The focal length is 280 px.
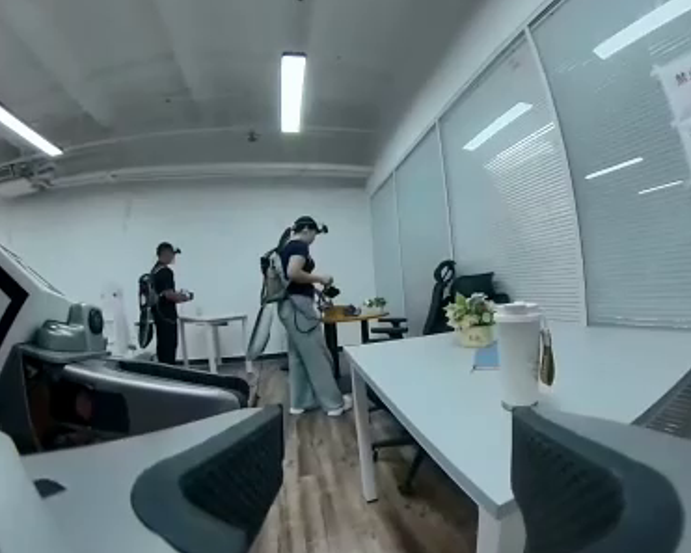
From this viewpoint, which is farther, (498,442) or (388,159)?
(388,159)

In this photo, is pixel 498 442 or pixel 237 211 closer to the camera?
pixel 498 442

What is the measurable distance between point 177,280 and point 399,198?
11.152 feet

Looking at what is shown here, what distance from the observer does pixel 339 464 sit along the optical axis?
5.004ft

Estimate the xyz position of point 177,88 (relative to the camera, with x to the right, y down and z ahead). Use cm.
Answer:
(-233.4, -248.7, 316.7)

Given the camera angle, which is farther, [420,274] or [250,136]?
[250,136]

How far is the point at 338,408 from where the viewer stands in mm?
2289

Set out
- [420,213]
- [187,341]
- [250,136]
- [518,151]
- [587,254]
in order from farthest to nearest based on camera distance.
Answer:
[187,341]
[250,136]
[420,213]
[518,151]
[587,254]

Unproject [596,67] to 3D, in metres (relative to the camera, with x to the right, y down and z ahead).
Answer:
(1.076, -0.939, 0.765)

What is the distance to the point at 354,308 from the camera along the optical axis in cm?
279.8

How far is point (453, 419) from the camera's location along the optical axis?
18.05 inches

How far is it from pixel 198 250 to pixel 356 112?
3.146m

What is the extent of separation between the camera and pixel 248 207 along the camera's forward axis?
4.250 meters

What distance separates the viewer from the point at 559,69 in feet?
3.145

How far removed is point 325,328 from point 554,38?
2957 mm

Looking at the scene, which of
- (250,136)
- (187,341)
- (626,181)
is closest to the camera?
(626,181)

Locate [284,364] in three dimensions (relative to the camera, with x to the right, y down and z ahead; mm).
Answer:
(-882, 1232, 3909)

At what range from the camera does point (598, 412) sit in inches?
13.48

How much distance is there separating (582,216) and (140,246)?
522.3 cm

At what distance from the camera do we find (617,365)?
0.499 meters

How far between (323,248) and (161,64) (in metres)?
3.342

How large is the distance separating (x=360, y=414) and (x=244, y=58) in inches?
150.51

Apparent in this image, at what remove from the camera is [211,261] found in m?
4.103
